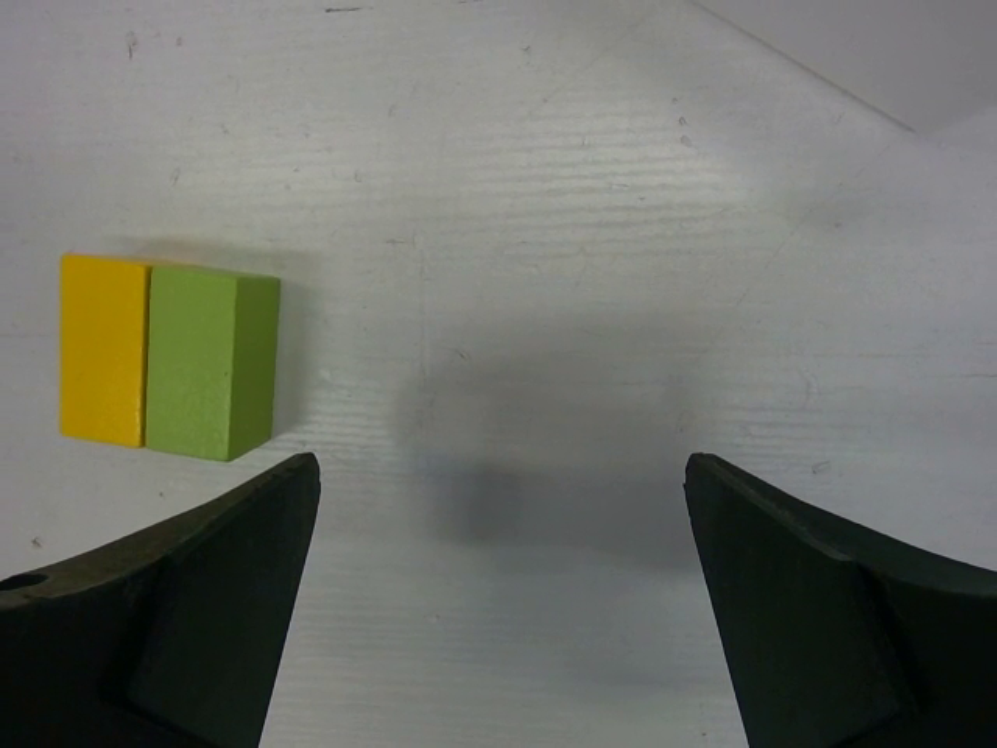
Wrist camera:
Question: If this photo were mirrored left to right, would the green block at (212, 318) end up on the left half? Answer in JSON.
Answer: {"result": "no"}

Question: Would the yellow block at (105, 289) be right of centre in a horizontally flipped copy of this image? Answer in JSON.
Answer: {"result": "yes"}

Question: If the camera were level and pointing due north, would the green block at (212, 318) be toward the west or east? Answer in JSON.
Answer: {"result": "west"}

